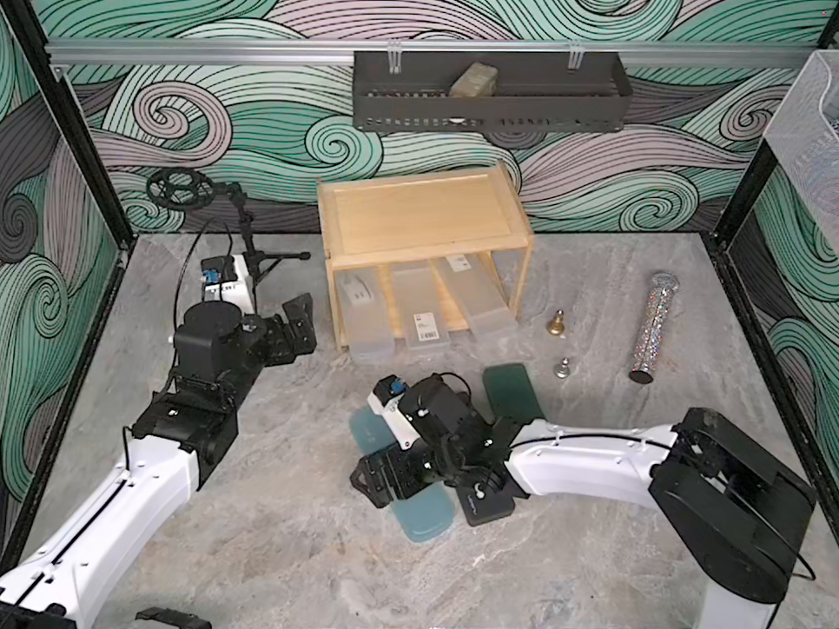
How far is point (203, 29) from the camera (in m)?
0.964
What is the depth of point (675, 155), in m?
1.154
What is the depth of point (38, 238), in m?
1.002
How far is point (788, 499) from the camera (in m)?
0.493
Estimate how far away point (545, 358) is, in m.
1.054
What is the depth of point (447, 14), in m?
0.944
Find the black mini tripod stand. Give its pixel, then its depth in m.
(175, 188), 0.950 m
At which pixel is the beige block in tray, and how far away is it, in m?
(477, 80), 0.928 m
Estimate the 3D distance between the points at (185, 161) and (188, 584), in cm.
70.6
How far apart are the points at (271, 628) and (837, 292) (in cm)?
95.2
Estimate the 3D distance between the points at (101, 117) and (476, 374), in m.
0.771
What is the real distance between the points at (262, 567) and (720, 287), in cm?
92.5
